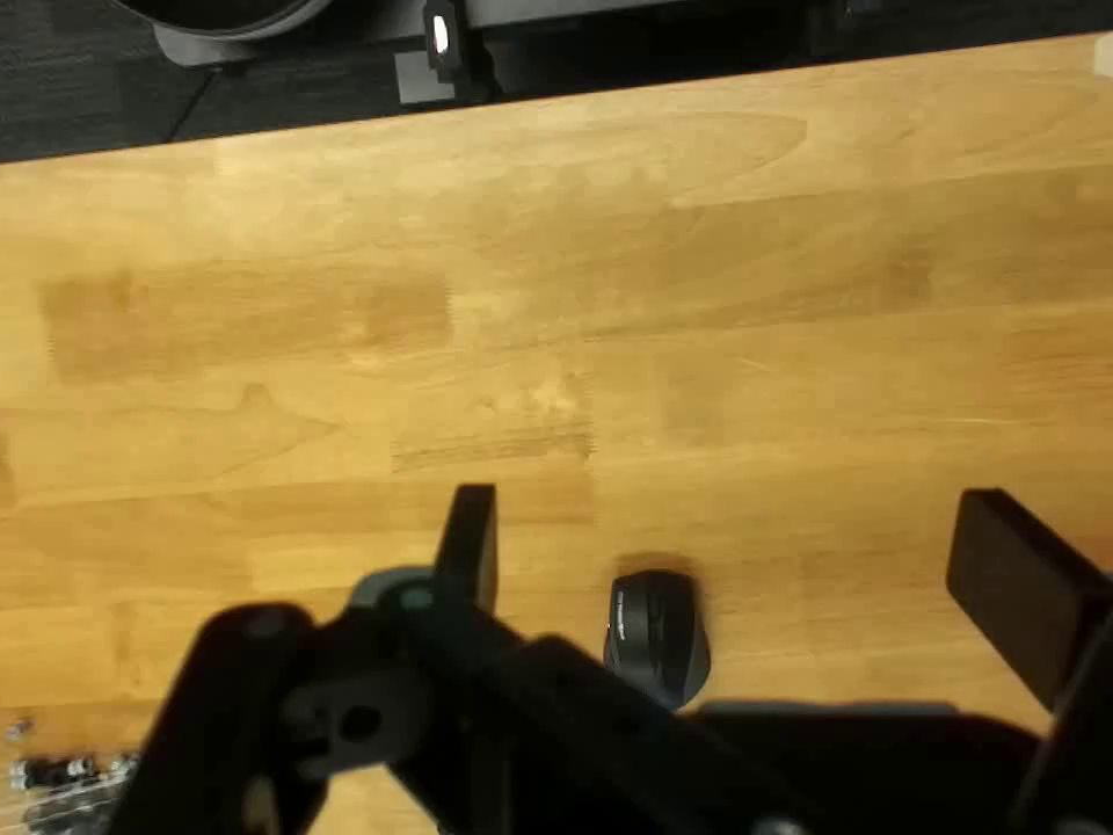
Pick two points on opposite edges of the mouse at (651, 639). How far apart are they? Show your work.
Actual span ≈ 6.6 cm
Opposite edges: (606, 639), (706, 639)
Span in pixels = 706 - 606 = 100 px
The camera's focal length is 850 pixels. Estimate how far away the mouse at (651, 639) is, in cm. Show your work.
Distance = focal length · actual span / span in pixels = 850 · 6.6 / 100 = 56.1 cm
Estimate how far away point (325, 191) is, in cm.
53.5
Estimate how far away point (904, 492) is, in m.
0.55
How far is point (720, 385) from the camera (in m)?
0.54
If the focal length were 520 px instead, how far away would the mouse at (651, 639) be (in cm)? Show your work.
Distance = focal length · actual span / span in pixels = 520 · 6.6 / 100 = 34.3 cm
